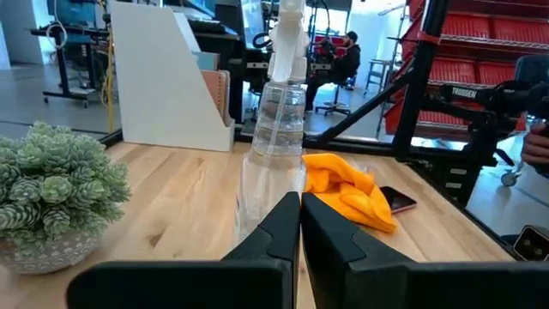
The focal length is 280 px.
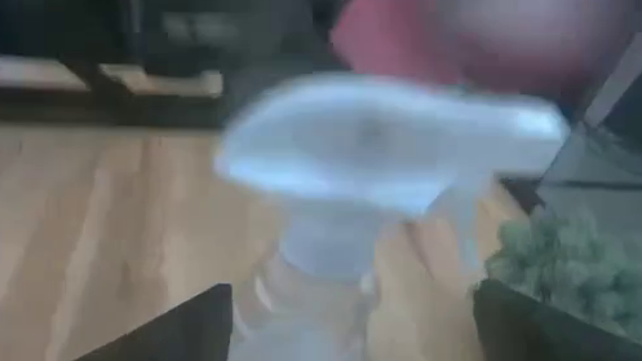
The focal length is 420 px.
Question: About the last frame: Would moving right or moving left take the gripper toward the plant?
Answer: Right.

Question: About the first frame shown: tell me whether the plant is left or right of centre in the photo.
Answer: Left.

